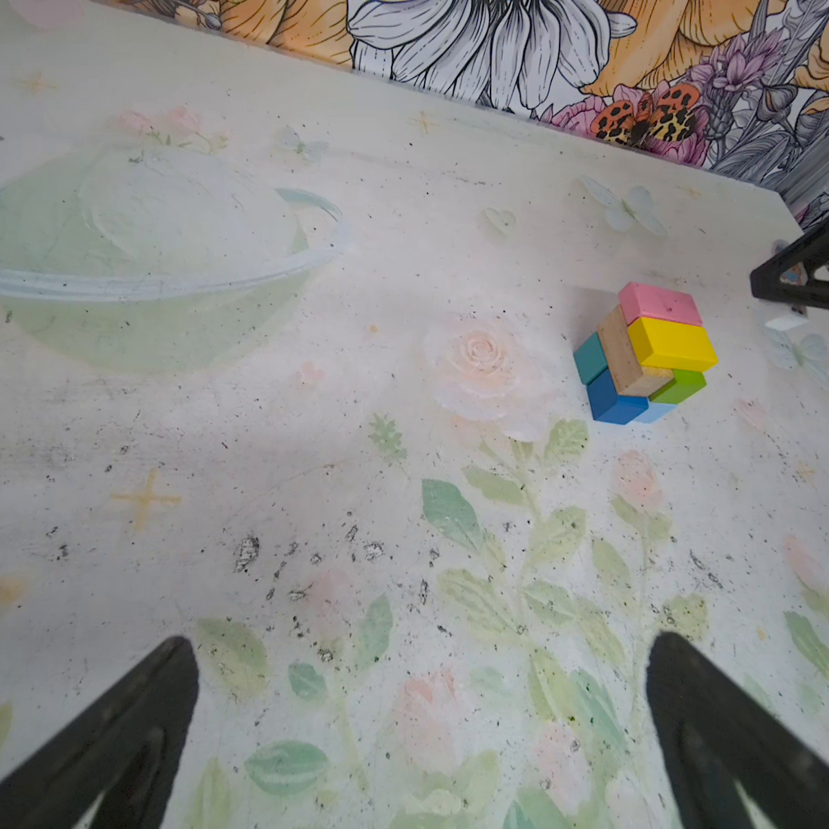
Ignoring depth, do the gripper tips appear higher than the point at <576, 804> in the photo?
yes
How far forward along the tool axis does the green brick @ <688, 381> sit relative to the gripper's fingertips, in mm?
249 mm
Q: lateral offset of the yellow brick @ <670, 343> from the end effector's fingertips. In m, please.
right: 0.178 m
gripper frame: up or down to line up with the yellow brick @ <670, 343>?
down
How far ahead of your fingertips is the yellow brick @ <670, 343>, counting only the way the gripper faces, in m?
0.249 m
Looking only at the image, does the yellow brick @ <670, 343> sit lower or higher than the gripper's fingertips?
higher
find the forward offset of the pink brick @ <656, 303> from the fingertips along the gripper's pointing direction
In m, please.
0.277 m
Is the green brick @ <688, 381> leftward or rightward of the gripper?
right
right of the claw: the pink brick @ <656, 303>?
yes
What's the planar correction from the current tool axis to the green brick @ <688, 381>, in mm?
right: 198 mm, down: 56 mm
